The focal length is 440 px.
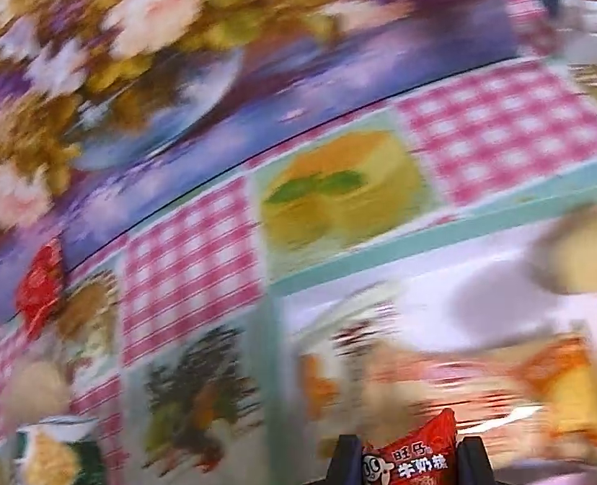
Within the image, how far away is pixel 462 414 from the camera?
4.98 inches

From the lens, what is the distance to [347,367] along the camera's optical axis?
0.190m

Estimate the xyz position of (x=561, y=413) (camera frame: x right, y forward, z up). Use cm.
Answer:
(8.8, 12.2, -5.6)

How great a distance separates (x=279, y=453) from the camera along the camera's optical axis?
0.205 meters

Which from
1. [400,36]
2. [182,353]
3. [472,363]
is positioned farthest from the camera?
[400,36]

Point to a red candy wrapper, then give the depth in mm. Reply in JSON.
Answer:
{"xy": [408, 472], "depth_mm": 101}

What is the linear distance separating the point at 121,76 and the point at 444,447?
0.333 m

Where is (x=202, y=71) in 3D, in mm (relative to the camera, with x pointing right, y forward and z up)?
(-78, 316, 131)

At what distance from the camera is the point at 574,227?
0.180m

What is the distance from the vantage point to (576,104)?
0.252 m

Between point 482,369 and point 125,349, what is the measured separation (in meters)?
0.255

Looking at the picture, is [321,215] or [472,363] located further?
[321,215]

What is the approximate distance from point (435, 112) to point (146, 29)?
0.734 ft

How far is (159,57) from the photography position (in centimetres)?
30.7

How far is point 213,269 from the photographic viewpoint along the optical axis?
11.90 inches

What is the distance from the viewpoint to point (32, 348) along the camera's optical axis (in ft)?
1.242

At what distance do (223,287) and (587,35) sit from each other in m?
0.320

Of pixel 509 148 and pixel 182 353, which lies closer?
pixel 509 148
